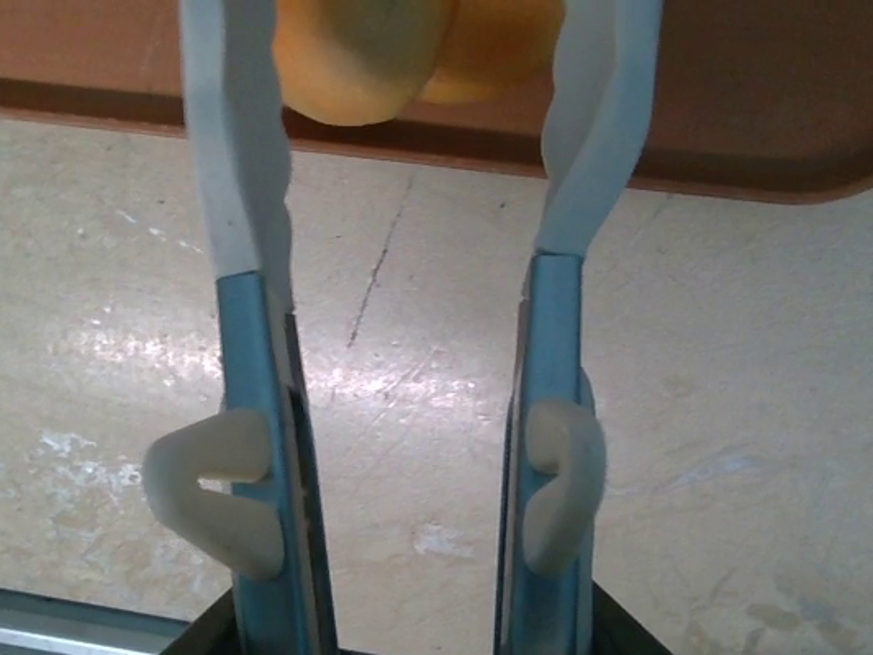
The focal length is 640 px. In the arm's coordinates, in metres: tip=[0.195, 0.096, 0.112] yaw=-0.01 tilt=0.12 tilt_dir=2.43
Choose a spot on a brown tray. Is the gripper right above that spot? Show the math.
Brown tray: at (790, 99)
Where the gripper would land: (446, 357)
Error right in the image ≈ 0.082 m
Error up in the image ≈ 0.070 m
Image right, in the arm's axes = (cos(yaw), sin(yaw)) = (cos(-0.01), sin(-0.01)) = (1.000, -0.010)
Image up, in the arm's axes = (-sin(yaw), cos(yaw)) = (0.010, 1.000)
Move = error right · image right + error up · image up = 0.082 · (1.000, -0.010) + 0.070 · (0.010, 1.000) = (0.083, 0.069) m
New position = tip + move = (0.195, 0.096) + (0.083, 0.069) = (0.278, 0.165) m
Distance to move = √(0.083² + 0.069²) = 0.108 m
Lined up (within 0.02 m)? 0.108 ≥ 0.02, so no
